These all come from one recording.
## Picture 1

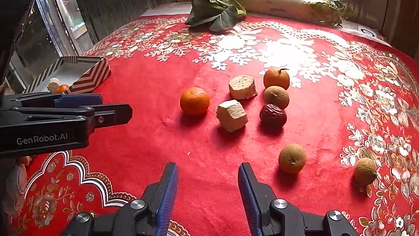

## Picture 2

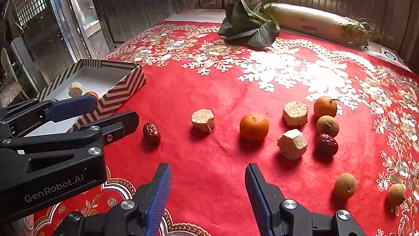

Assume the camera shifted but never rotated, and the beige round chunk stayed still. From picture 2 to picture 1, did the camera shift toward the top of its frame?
No.
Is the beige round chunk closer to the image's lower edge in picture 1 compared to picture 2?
No.
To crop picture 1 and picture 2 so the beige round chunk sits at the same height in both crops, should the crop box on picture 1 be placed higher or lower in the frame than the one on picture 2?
Higher.
